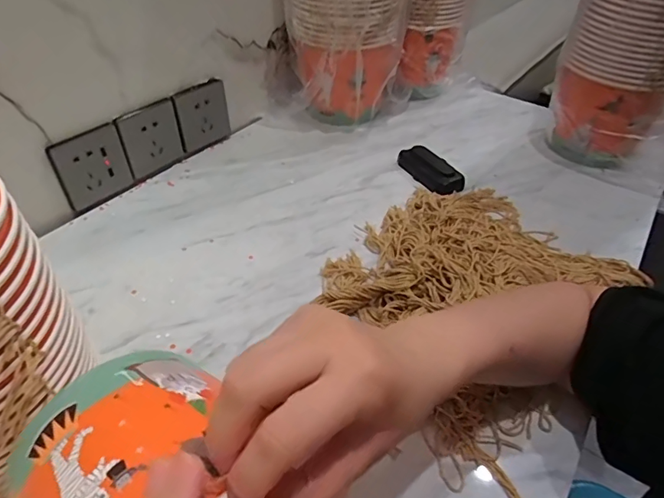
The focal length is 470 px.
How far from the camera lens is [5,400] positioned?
0.30m

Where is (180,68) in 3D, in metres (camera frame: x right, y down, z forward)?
(-0.207, -0.248, 0.649)

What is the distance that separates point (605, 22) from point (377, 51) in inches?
12.12

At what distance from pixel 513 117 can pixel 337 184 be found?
384 mm

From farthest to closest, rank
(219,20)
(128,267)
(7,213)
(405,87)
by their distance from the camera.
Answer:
(405,87) → (219,20) → (128,267) → (7,213)

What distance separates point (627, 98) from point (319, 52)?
0.43 m

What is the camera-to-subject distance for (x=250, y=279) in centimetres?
52.0

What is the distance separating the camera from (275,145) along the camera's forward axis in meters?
0.73

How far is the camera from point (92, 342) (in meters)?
0.45

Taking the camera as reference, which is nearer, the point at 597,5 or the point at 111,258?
the point at 111,258

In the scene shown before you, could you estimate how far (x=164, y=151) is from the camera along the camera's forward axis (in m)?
0.66

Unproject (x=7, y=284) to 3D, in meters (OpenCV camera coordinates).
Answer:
(-0.191, 0.021, 0.283)

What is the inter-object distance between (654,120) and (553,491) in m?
0.53

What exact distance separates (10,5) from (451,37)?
62.2 centimetres

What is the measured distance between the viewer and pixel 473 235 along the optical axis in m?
0.50

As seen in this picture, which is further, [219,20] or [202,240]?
[219,20]

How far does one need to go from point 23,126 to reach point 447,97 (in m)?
0.66

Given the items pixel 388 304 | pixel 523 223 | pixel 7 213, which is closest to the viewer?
pixel 7 213

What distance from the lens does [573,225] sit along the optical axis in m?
0.60

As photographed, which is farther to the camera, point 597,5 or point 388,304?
point 597,5

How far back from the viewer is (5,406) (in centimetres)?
29.9

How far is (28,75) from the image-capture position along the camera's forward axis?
495 mm

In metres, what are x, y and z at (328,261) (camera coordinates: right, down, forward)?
(-0.004, 0.015, 0.535)
